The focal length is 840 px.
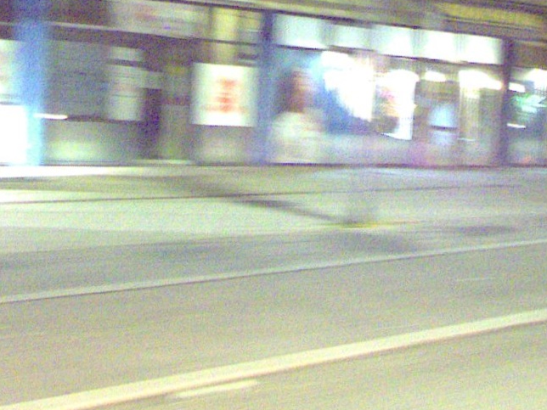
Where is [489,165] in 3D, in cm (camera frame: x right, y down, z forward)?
(443, -85, 1905)

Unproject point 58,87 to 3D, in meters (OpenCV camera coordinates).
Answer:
(-3.64, -1.90, 13.79)

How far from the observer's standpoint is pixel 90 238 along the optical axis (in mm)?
8132

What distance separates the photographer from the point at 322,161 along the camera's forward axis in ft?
56.8

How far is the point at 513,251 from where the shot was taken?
9099 mm

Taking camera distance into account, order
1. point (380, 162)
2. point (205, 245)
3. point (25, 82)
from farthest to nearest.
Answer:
point (380, 162) > point (25, 82) > point (205, 245)

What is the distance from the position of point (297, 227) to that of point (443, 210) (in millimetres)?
2986

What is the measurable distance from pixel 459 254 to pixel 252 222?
227cm

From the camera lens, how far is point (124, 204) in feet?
33.9

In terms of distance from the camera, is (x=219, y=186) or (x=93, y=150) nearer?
(x=219, y=186)

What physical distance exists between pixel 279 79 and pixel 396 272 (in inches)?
375

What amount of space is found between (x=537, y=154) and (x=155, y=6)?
11.2 meters

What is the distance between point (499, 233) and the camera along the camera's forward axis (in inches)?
400

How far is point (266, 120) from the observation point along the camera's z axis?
54.3 feet

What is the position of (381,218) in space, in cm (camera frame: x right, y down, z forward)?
(124, 14, 1057)

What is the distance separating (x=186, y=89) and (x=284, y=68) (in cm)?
227

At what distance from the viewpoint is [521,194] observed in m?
14.1

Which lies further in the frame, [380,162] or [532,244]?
[380,162]

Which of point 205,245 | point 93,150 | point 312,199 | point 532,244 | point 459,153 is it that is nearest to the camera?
point 205,245

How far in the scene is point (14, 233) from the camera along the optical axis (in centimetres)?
799

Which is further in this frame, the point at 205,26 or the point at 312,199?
the point at 205,26

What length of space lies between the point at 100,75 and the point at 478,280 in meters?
8.67

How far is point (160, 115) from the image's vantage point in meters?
18.7
